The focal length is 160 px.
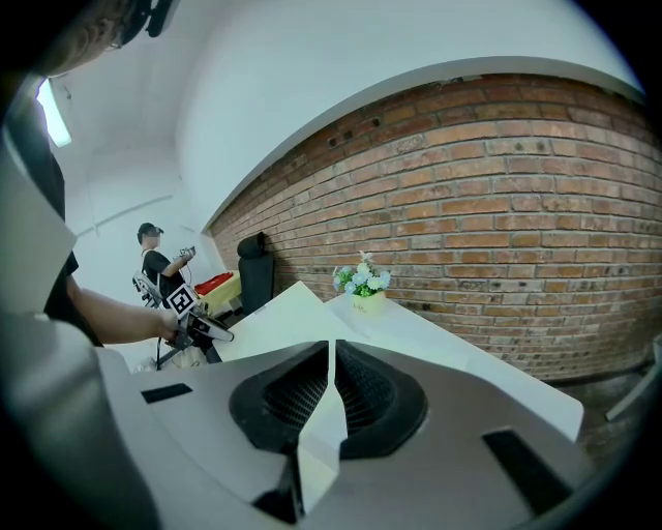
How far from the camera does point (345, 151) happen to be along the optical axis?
552mm

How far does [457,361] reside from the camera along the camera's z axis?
26.2 cm

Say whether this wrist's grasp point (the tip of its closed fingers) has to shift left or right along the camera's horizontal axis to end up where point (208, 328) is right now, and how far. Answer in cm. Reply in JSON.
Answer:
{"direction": "left", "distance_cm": 30.8}

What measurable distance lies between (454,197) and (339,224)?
47.8 cm

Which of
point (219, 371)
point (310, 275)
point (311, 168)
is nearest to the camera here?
point (219, 371)

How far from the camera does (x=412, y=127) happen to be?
39.0 cm

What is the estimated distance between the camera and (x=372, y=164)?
0.522m

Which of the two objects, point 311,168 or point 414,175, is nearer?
point 414,175

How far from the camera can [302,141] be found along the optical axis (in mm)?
626

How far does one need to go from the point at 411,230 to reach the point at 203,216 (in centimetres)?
212.5

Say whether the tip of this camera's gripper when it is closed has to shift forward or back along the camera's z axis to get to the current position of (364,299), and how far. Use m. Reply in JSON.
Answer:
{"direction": "forward", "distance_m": 0.378}

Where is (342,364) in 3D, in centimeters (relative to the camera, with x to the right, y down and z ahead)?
(0.6, 6.4, 9.1)

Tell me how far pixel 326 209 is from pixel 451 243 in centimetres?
55.2

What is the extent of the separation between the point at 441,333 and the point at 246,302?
1351 mm

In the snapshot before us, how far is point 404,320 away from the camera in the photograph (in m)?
0.439

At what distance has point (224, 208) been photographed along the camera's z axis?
1.270 meters

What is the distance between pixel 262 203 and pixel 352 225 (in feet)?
2.293

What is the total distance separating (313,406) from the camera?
81 millimetres

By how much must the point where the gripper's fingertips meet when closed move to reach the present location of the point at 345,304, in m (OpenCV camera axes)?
(0.057, 0.105, 0.496)

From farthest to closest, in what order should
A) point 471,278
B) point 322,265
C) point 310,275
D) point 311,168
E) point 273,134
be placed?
point 310,275 → point 322,265 → point 311,168 → point 273,134 → point 471,278

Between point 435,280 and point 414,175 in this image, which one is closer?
point 414,175

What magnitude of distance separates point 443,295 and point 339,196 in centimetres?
61.6

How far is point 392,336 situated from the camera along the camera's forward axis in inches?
15.66

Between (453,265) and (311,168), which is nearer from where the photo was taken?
(453,265)

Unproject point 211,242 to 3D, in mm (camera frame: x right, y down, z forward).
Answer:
(-1905, -343, 2081)

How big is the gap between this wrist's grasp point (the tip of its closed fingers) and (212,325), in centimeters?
38.1

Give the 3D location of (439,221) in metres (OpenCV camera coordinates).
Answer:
(0.371, -0.153, 0.478)
